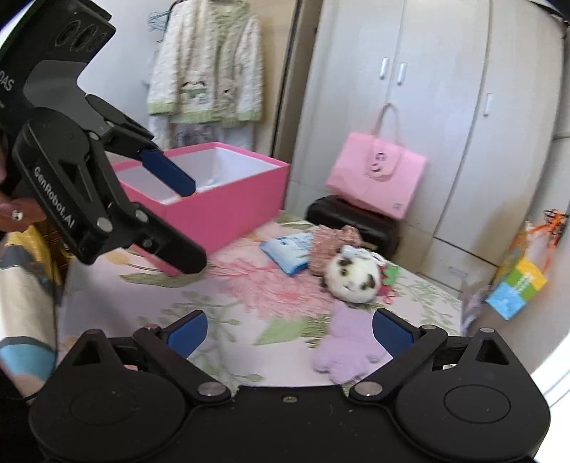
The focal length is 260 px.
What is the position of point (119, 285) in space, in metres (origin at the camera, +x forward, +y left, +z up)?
(0.304, 0.230, -0.045)

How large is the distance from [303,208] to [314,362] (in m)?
1.054

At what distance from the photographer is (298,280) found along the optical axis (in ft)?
1.282

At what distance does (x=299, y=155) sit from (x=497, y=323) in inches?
42.46

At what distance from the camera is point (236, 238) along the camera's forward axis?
43.6 cm

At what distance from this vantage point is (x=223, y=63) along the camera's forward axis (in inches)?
37.12

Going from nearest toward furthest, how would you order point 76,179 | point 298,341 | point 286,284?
point 76,179 → point 298,341 → point 286,284

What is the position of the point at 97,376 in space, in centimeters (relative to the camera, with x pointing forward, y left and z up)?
(5.0, 5.0, -3.2)

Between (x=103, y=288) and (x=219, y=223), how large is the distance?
19.4cm

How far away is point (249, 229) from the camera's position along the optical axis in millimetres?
462

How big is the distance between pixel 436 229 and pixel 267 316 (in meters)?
0.946

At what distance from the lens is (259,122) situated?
129.4cm

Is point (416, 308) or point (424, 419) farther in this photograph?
point (416, 308)

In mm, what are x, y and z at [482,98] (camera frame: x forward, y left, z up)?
(665, -723, 575)

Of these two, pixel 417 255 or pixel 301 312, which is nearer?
pixel 301 312

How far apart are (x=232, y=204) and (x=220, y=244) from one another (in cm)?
6.5

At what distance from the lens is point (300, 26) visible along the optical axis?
970mm

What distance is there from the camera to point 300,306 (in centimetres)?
34.8

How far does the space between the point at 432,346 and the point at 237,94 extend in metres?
1.317

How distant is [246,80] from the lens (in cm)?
105.3

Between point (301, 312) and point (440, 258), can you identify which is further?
point (440, 258)

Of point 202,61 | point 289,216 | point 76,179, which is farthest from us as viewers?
point 202,61

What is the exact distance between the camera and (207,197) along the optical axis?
329 millimetres
